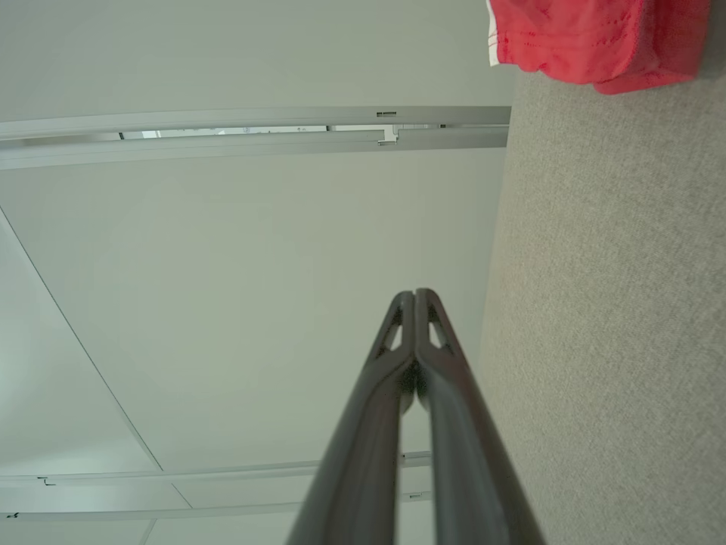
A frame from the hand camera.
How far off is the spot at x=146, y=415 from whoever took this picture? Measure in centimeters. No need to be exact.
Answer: Roughly 103 cm.
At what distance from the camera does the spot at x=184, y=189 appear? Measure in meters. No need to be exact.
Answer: It's about 0.71 m away.
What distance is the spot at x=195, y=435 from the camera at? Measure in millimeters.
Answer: Around 1070 mm.
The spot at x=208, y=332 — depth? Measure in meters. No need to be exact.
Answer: About 0.88 m from the camera.
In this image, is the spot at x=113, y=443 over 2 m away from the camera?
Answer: no
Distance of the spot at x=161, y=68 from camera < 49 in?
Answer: yes
